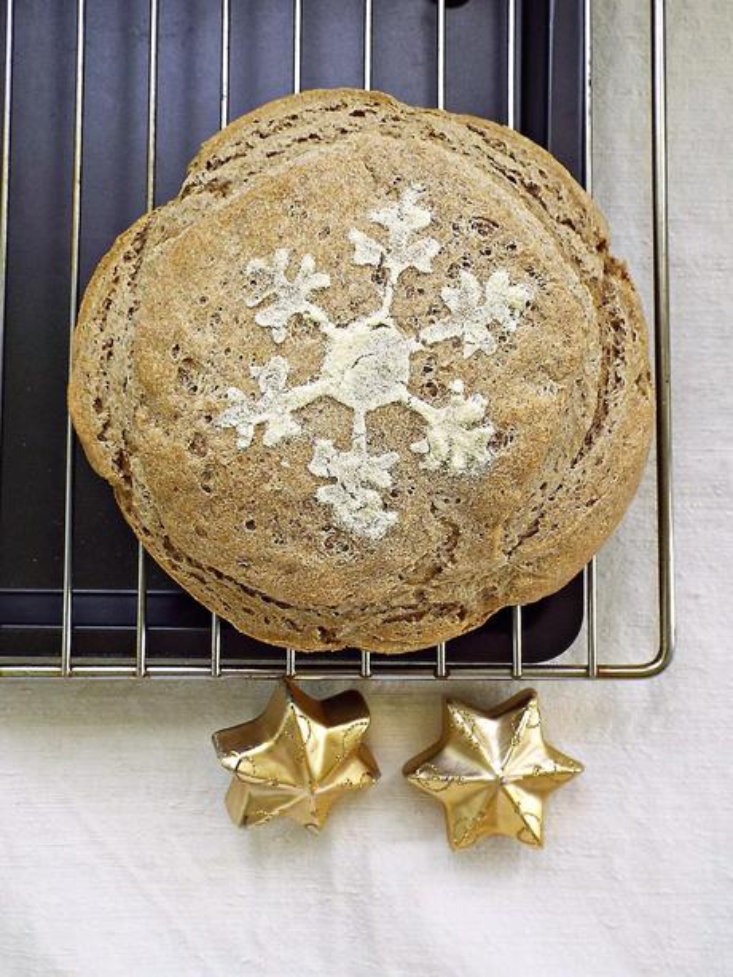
1. For the log: distance between point column 431, row 721 and the round rye bread loaf seen at column 365, row 376? In centimeters, please.
19.6 cm
2. For the log: distance between point column 152, row 475 and point column 612, row 185? In centimeters, please.
26.2 cm
3. Pick the farther one: the round rye bread loaf or point column 612, row 185.
point column 612, row 185
